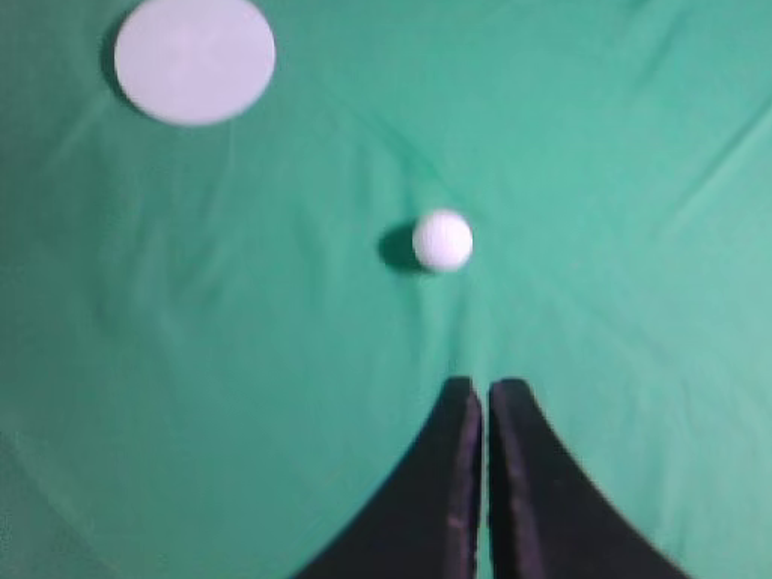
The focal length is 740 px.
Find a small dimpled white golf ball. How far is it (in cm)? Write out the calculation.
Position in the image: (443, 232)
Edges: (442, 209), (442, 271)
Size in pixels = 271 - 209 = 62 px
Actual size: about 4.2 cm
Distance = focal length * actual size / size in pixels = 740 * 4.2 / 62 = 50.1 cm
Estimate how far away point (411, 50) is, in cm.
60.5
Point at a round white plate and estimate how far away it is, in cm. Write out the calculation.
Position in the image: (196, 47)
Edges: (115, 54), (274, 54)
Size in pixels = 274 - 115 = 159 px
Actual size: about 12.5 cm
Distance = focal length * actual size / size in pixels = 740 * 12.5 / 159 = 58.2 cm
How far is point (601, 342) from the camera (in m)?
0.503
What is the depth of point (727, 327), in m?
0.506
